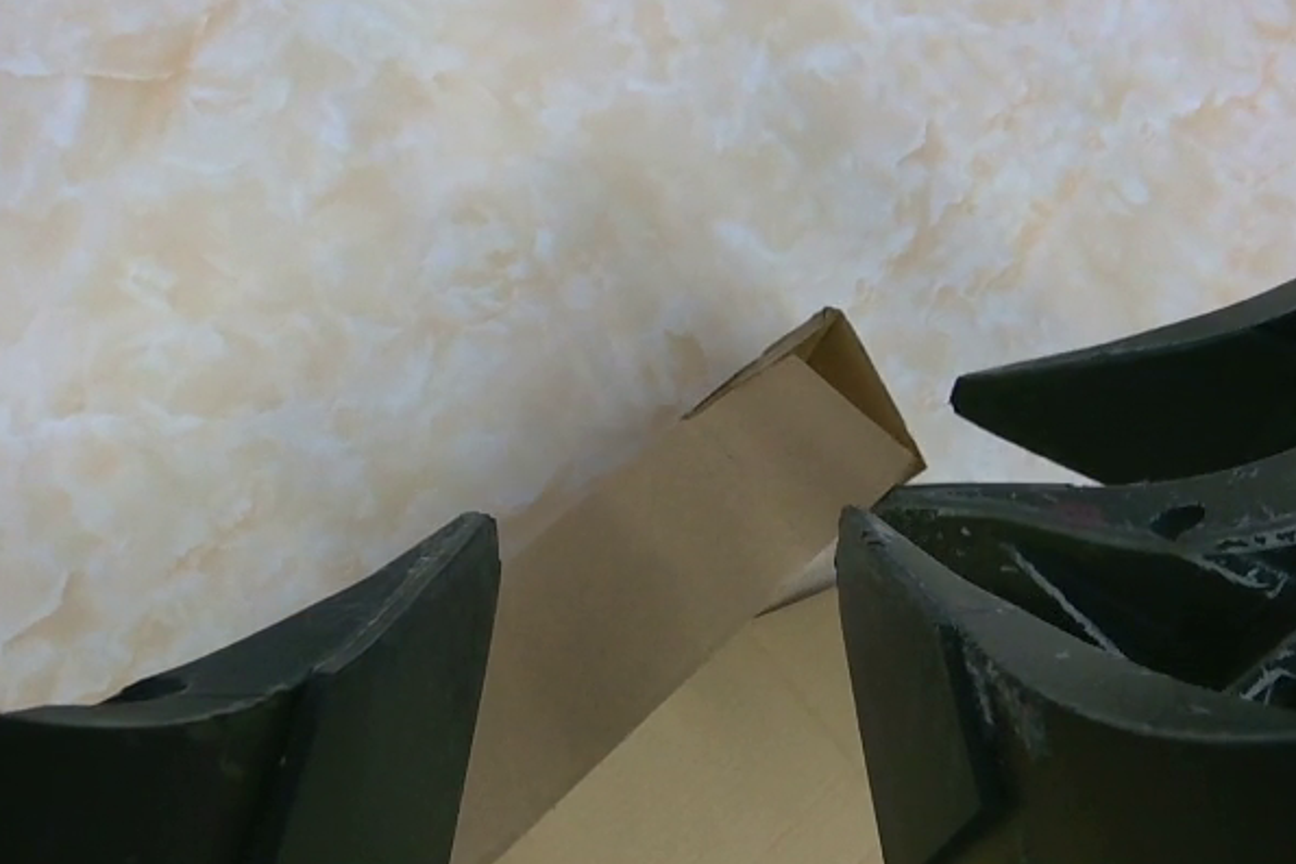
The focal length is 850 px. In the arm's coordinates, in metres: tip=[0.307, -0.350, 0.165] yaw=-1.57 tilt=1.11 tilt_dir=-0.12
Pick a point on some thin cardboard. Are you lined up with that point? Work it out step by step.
Thin cardboard: at (682, 547)
Going straight down, the gripper lands at: (611, 554)
Error right in the image ≈ 0.017 m
Error up in the image ≈ 0.002 m
Image right, in the arm's axes = (cos(yaw), sin(yaw)) = (cos(-1.57), sin(-1.57)) = (0.001, -1.000)
Image up, in the arm's axes = (-sin(yaw), cos(yaw)) = (1.000, 0.001)
Move = error right · image right + error up · image up = 0.017 · (0.001, -1.000) + 0.002 · (1.000, 0.001) = (0.002, -0.017) m
Goal = tip + move = (0.307, -0.350) + (0.002, -0.017) = (0.309, -0.367) m
Length of the move = √(0.002² + (-0.017)²) = 0.017 m
Lined up (within 0.02 m)? 0.017 < 0.02, so yes
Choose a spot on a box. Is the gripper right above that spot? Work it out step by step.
Box: at (663, 738)
Going straight down, the gripper lands at: (611, 554)
Error right in the image ≈ 0.035 m
Error up in the image ≈ -0.054 m
Image right, in the arm's axes = (cos(yaw), sin(yaw)) = (cos(-1.57), sin(-1.57)) = (0.001, -1.000)
Image up, in the arm's axes = (-sin(yaw), cos(yaw)) = (1.000, 0.001)
Move = error right · image right + error up · image up = 0.035 · (0.001, -1.000) + (-0.054) · (1.000, 0.001) = (-0.054, -0.035) m
Goal = tip + move = (0.307, -0.350) + (-0.054, -0.035) = (0.253, -0.385) m
Length of the move = √((-0.054)² + (-0.035)²) = 0.064 m
Lined up (within 0.02 m)? 0.064 ≥ 0.02, so no
